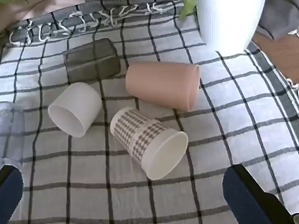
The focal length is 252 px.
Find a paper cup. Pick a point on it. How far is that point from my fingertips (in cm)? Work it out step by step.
Where the fingertips would meet: at (124, 164), depth ~ 12.9 cm
Paper cup: at (149, 142), depth ~ 29.4 cm
Forward = object depth - fingertip depth = 29.4 - 12.9 = 16.5 cm
Right of the fingertips ~ 3.2 cm
Down from the fingertips ~ 1.9 cm
Straight-line distance = sqrt(forward**2 + right**2 + down**2) = sqrt(16.5**2 + 3.2**2 + 1.9**2) = 16.9 cm
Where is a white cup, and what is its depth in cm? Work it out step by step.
Position in the image: (75, 108)
Edge pixels: (59, 95), (93, 121)
Span in pixels = sqrt((93 - 59)**2 + (121 - 95)**2) = 43 px
Physical span ~ 6.3 cm
Depth = focal length * physical span / span in pixels = 252 * 6.3 / 43 = 36.9 cm
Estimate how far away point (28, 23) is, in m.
0.568
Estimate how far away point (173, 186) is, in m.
0.314
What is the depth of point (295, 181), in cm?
27.8
